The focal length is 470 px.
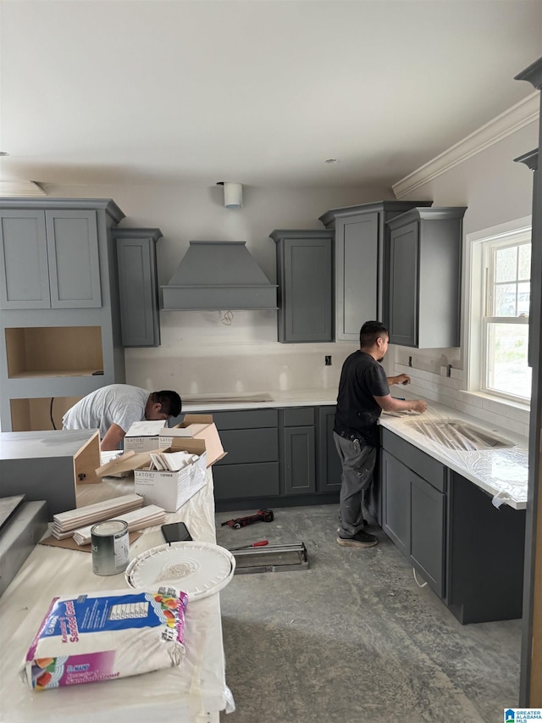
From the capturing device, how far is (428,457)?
2580 mm

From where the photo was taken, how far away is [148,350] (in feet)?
14.0

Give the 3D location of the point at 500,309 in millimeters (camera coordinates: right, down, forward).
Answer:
(1493, -337, 3066)

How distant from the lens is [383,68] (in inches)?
86.1

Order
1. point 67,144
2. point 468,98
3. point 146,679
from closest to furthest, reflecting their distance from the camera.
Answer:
point 146,679 → point 468,98 → point 67,144

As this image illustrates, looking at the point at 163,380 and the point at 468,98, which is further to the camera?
the point at 163,380

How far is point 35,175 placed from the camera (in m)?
3.75

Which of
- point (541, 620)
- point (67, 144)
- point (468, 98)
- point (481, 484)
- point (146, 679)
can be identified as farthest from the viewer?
point (67, 144)

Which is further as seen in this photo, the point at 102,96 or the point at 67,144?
the point at 67,144

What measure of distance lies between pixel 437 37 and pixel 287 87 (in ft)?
2.41

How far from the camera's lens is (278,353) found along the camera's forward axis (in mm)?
4461

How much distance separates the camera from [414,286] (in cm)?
339

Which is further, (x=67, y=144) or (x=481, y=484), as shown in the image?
(x=67, y=144)

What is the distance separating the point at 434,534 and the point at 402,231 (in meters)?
2.17

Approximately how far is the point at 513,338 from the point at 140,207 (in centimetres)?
318

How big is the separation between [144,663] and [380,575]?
2304 mm

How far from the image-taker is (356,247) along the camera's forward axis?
390 cm

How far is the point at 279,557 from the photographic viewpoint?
312cm

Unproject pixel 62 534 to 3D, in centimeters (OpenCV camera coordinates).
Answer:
(-68, 57, 154)

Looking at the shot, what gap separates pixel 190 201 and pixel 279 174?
867 millimetres

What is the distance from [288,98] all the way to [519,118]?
51.6 inches

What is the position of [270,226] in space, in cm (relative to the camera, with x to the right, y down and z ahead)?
(0, -125, 436)

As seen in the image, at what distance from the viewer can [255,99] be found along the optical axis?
2.49m
